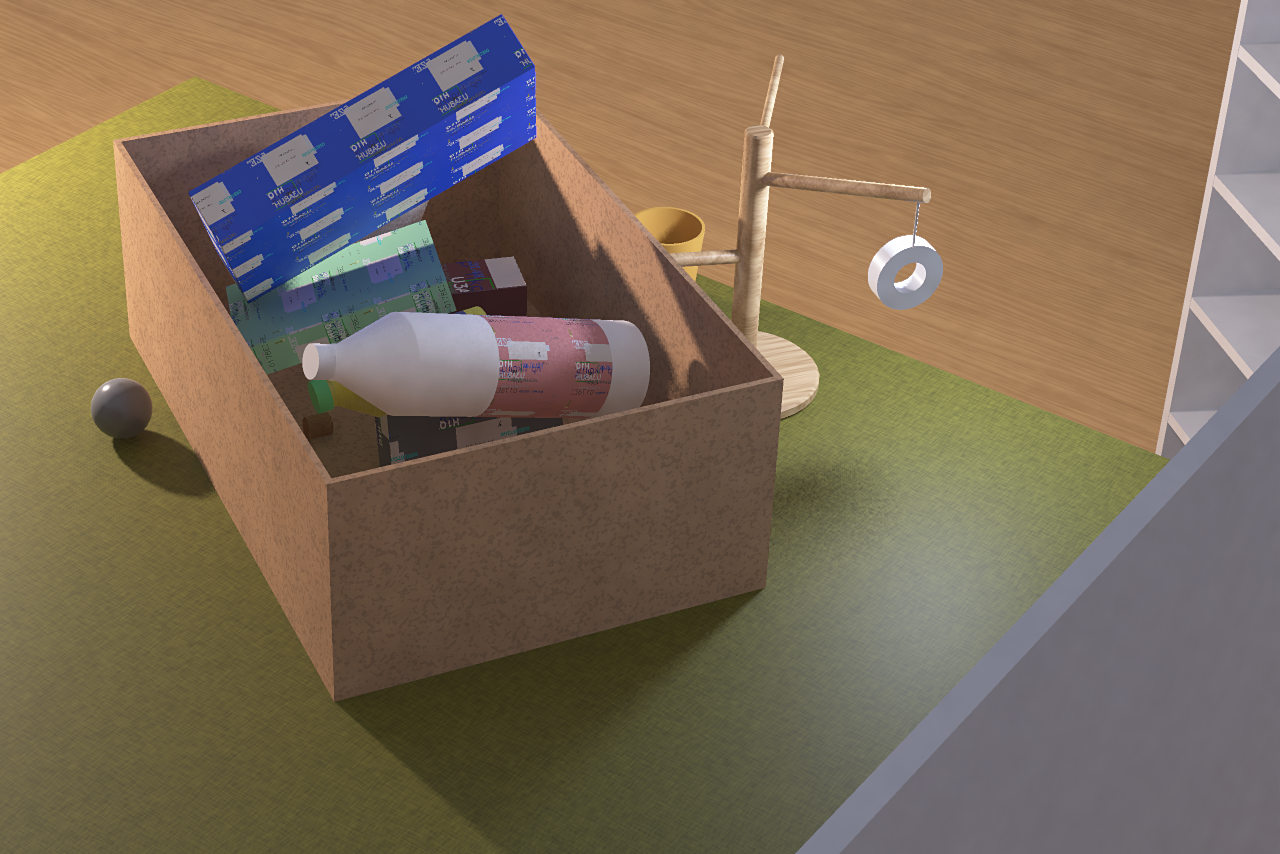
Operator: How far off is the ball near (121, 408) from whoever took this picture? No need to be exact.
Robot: The ball near (121, 408) sits about 2.4 metres away.
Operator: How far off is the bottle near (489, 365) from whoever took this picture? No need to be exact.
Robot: The bottle near (489, 365) sits about 2.2 metres away.
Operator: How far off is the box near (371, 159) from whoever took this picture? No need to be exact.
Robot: The box near (371, 159) sits about 2.1 metres away.
